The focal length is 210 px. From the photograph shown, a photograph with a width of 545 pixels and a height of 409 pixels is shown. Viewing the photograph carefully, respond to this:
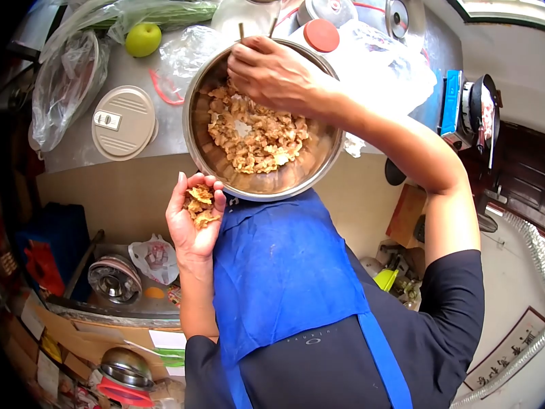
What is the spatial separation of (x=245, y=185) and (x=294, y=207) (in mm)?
144

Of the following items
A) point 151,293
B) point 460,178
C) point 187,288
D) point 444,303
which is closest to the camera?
point 444,303

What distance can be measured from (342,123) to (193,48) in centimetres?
36.2

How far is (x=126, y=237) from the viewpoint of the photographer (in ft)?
3.671

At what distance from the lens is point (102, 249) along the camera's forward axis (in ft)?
3.575

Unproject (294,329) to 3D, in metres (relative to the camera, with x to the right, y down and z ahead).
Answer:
(0.023, 0.148, 0.218)

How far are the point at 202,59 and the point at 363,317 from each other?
0.526 metres

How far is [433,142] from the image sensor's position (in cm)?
22.4

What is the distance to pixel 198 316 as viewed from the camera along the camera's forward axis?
352 mm

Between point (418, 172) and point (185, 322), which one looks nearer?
point (418, 172)

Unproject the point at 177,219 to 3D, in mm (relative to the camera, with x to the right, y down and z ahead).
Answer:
(-145, 22, 296)

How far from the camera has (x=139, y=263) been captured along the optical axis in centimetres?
93.2

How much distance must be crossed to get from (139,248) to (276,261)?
1.042 m

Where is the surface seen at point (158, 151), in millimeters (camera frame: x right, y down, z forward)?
(-282, -127, 452)

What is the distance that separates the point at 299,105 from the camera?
0.245 meters

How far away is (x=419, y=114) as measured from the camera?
2.091ft

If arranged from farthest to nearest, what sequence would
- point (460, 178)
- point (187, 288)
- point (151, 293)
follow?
1. point (151, 293)
2. point (187, 288)
3. point (460, 178)

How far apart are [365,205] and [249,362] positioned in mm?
1866

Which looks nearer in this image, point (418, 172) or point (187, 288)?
point (418, 172)

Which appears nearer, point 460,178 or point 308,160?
point 460,178

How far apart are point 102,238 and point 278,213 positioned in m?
1.399

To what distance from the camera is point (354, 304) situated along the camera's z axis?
0.739ft

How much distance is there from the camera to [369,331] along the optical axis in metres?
0.190
